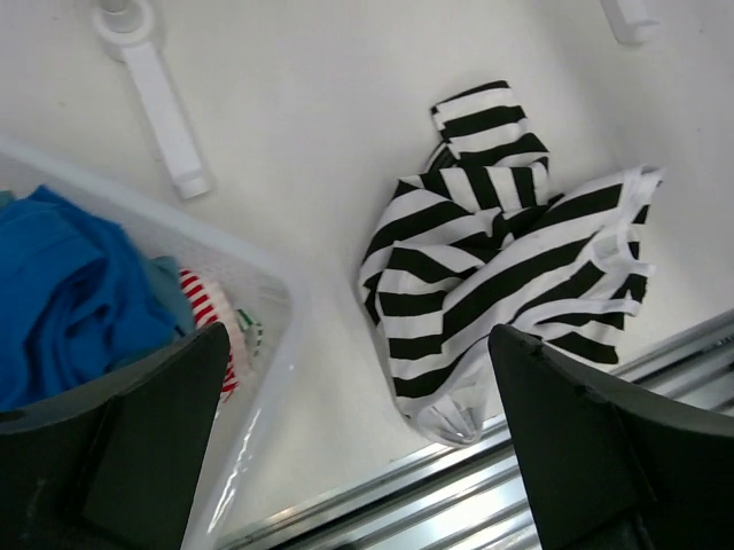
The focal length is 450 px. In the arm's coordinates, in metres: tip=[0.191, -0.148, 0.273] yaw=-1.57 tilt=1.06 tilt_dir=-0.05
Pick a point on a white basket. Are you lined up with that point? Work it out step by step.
White basket: pixel (260, 285)
Going straight down, the gripper lands at: (338, 355)
Gap right in the picture ≈ -0.062 m
Gap up in the picture ≈ 0.049 m
Picture right, in the arm's axes = (cos(yaw), sin(yaw)) = (cos(-1.57), sin(-1.57)) = (0.001, -1.000)
Picture up, in the arm's axes = (-sin(yaw), cos(yaw)) = (1.000, 0.001)
Move = gap right × picture right + gap up × picture up = -0.062 × (0.001, -1.000) + 0.049 × (1.000, 0.001) = (0.049, 0.062) m
Goal = tip + move = (0.191, -0.148) + (0.049, 0.062) = (0.240, -0.086) m
Length of the move = √(0.049² + 0.062²) = 0.079 m
Lined up (within 0.02 m)? 0.079 ≥ 0.02, so no
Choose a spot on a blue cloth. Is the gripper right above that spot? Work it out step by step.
Blue cloth: pixel (80, 308)
Going straight down, the gripper lands at: (338, 355)
Gap right in the picture ≈ -0.162 m
Gap up in the picture ≈ 0.023 m
Picture right, in the arm's axes = (cos(yaw), sin(yaw)) = (cos(-1.57), sin(-1.57)) = (0.001, -1.000)
Picture up, in the arm's axes = (-sin(yaw), cos(yaw)) = (1.000, 0.001)
Move = gap right × picture right + gap up × picture up = -0.162 × (0.001, -1.000) + 0.023 × (1.000, 0.001) = (0.023, 0.162) m
Goal = tip + move = (0.191, -0.148) + (0.023, 0.162) = (0.214, 0.014) m
Length of the move = √(0.023² + 0.162²) = 0.164 m
Lined up (within 0.02 m)? 0.164 ≥ 0.02, so no
